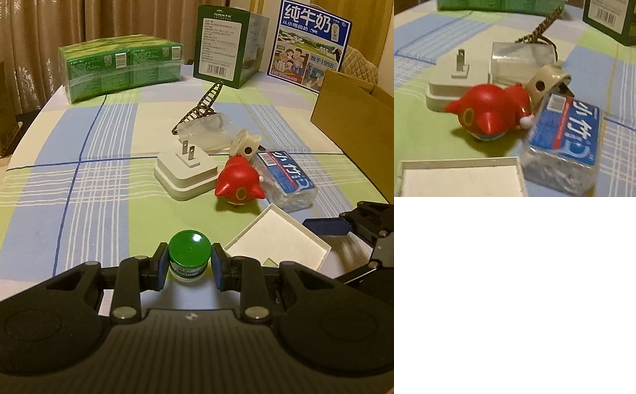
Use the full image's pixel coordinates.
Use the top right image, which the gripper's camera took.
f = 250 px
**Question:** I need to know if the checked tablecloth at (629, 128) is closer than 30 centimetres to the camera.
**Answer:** Yes

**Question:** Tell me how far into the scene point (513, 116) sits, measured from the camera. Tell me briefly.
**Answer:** Point (513, 116) sits 19.6 centimetres from the camera.

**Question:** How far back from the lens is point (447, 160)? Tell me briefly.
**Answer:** The distance between the lens and point (447, 160) is 16.9 centimetres.

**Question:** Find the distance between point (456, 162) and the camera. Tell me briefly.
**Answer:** The distance between the lens and point (456, 162) is 17.2 centimetres.

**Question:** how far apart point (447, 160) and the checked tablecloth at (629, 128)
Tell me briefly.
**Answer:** The checked tablecloth at (629, 128) lies at a distance from point (447, 160) of about 18.8 centimetres.

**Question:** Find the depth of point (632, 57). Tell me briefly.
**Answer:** Seen from the camera, point (632, 57) lies at a depth of 40.9 centimetres.

